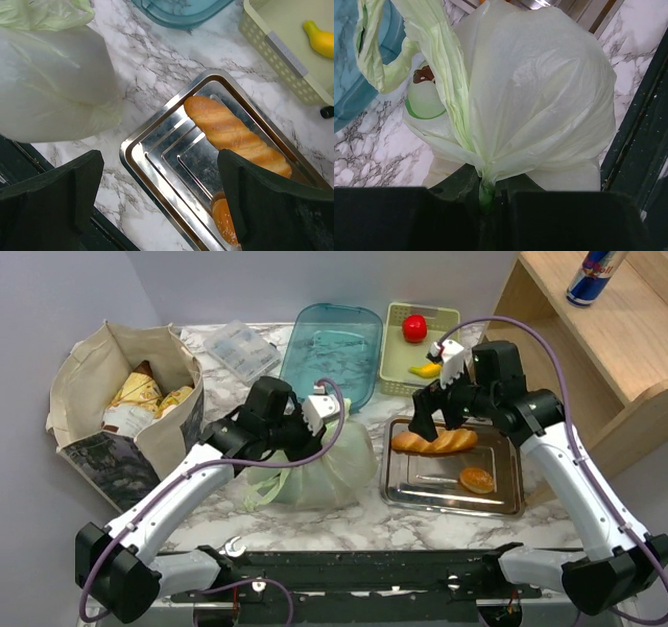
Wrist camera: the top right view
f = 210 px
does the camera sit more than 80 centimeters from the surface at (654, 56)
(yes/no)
No.

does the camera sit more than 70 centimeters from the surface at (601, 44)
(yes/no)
No.

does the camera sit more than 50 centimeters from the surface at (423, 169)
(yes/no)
No.

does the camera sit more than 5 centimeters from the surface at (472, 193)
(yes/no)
Yes.

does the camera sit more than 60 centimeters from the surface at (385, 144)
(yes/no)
No.

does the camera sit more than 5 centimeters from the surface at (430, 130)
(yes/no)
Yes.

